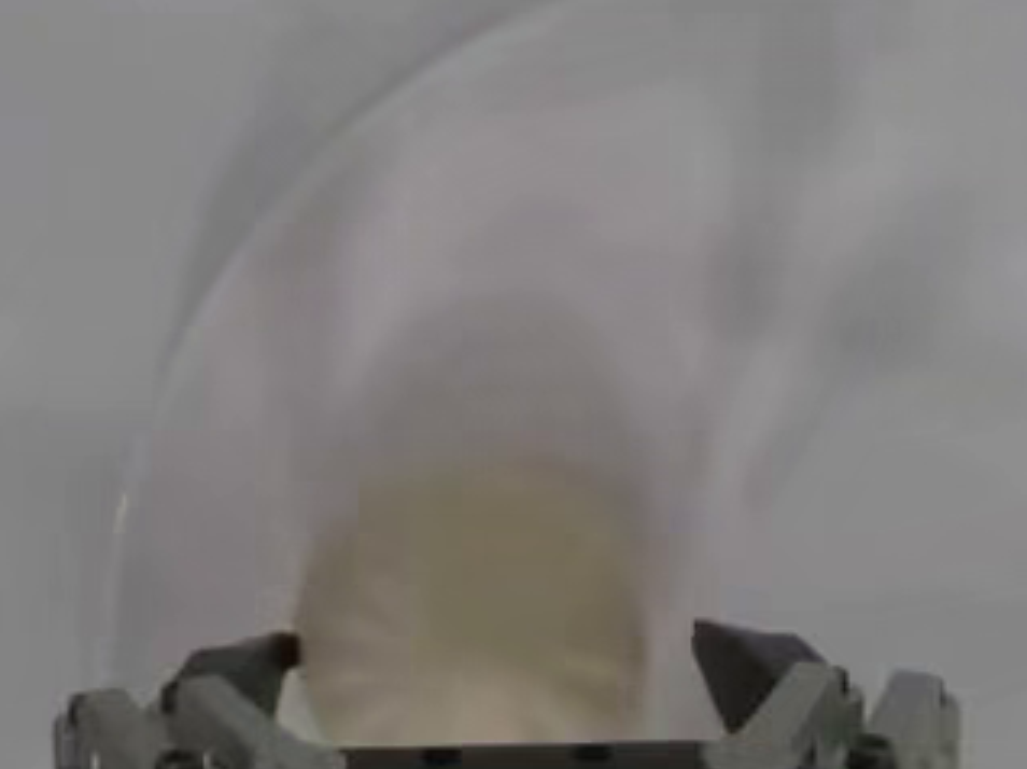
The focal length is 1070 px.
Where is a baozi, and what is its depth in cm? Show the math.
Pixel: (469, 602)
Edge pixels: (301, 605), (644, 605)
Apparent size = 644 - 301 = 343 px
Physical size ≈ 8.5 cm
Depth = focal length * physical size / apparent size = 1070 * 8.5 / 343 = 26.5 cm
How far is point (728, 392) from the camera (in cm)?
25.6
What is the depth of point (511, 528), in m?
0.257
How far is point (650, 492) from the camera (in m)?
0.257
